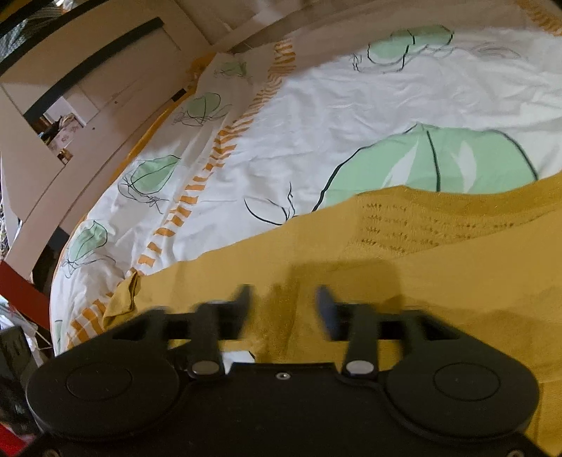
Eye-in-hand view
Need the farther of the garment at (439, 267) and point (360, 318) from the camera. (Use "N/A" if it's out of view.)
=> the garment at (439, 267)
